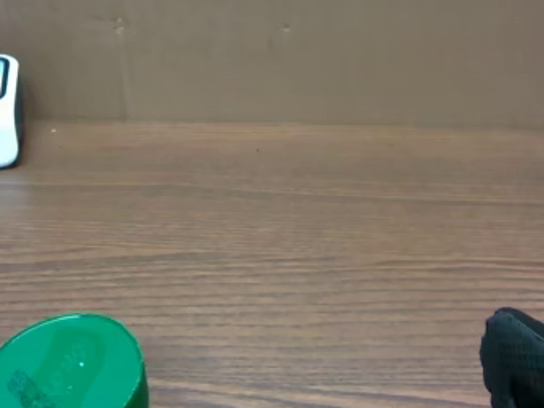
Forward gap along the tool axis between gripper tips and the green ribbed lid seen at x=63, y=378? 76 mm.
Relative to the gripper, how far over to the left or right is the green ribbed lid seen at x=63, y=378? 69 mm to the left.
